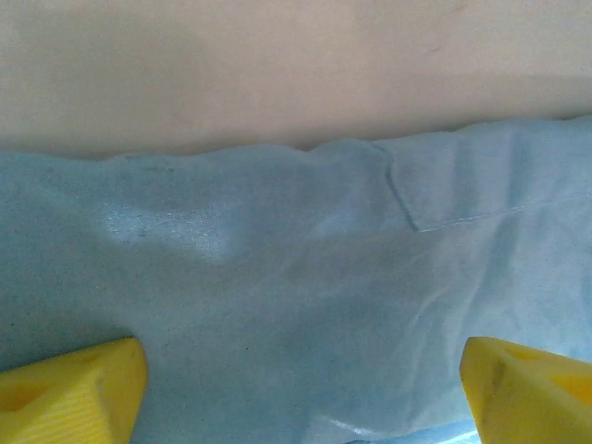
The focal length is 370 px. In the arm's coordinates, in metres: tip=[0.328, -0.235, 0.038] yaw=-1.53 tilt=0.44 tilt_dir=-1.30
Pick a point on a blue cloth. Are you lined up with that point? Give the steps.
Blue cloth: at (302, 293)
Where the gripper would land: (284, 330)
Offset right in the picture ≈ 0.006 m
Offset up in the picture ≈ 0.011 m
Picture right, in the arm's axes = (cos(yaw), sin(yaw)) = (cos(-1.53), sin(-1.53)) = (0.041, -0.999)
Picture up, in the arm's axes = (-sin(yaw), cos(yaw)) = (0.999, 0.041)
Move = offset right × picture right + offset up × picture up = 0.006 × (0.041, -0.999) + 0.011 × (0.999, 0.041) = (0.011, -0.006) m
Goal = tip + move = (0.328, -0.235) + (0.011, -0.006) = (0.339, -0.241) m
Distance to move = √(0.011² + (-0.006)²) = 0.013 m
Lined up (within 0.02 m)? 0.013 < 0.02, so yes
